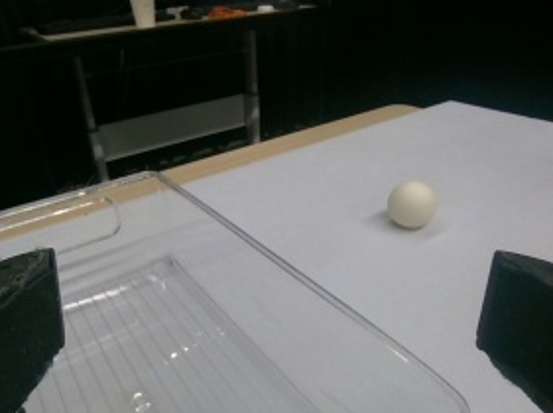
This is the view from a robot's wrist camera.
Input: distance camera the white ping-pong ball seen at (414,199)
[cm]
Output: Around 35.7cm
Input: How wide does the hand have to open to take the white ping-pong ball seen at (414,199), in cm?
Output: Around 4.0cm
